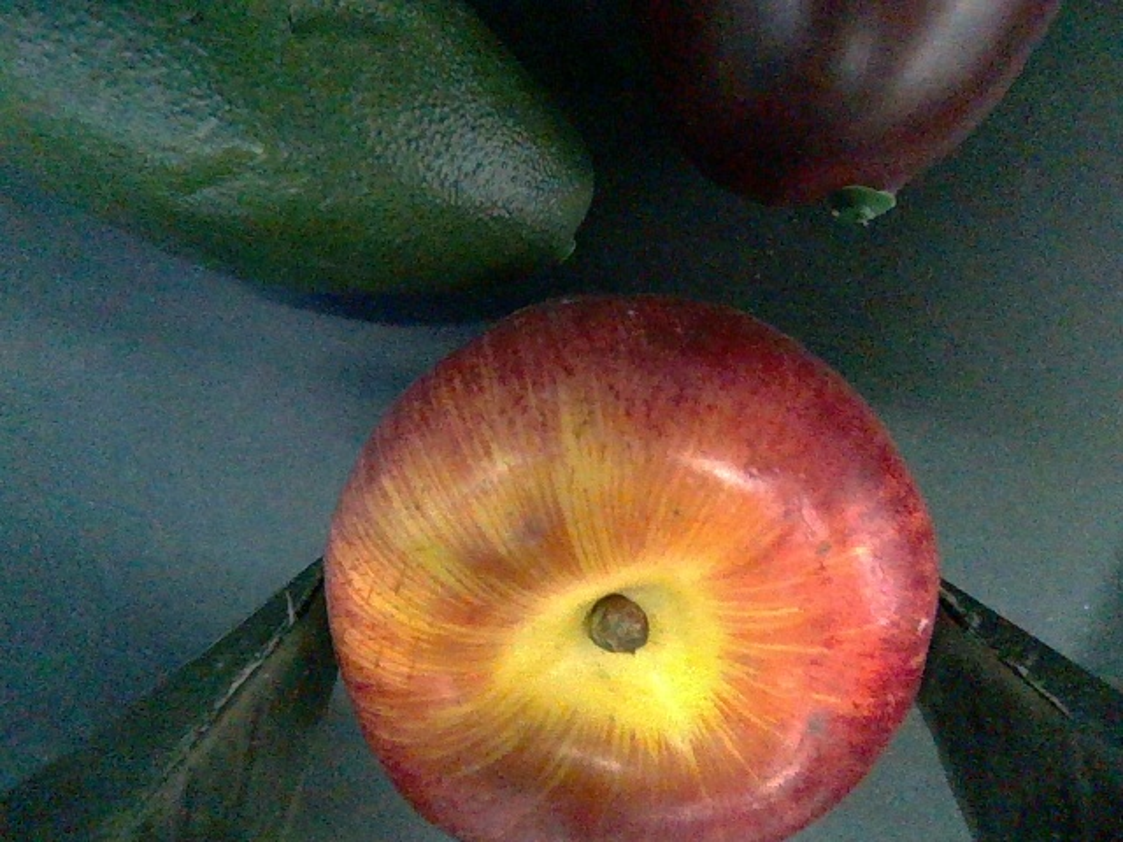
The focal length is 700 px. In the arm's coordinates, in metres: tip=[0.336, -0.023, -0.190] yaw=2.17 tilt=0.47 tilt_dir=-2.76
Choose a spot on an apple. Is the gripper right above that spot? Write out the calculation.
Apple: at (623, 581)
Going straight down, the gripper lands at: (616, 585)
Gap right in the picture ≈ -0.004 m
Gap up in the picture ≈ 0.008 m
Picture right, in the arm's axes = (cos(yaw), sin(yaw)) = (cos(2.17), sin(2.17)) = (-0.564, 0.826)
Picture up, in the arm's axes = (-sin(yaw), cos(yaw)) = (-0.826, -0.564)
Move = gap right · picture right + gap up · picture up = -0.004 · (-0.564, 0.826) + 0.008 · (-0.826, -0.564) = (-0.004, -0.008) m
New position = tip + move = (0.336, -0.023) + (-0.004, -0.008) = (0.332, -0.031) m
Length of the move = √((-0.004)² + (-0.008)²) = 0.009 m
Lined up (within 0.02 m)? 0.009 < 0.02, so yes
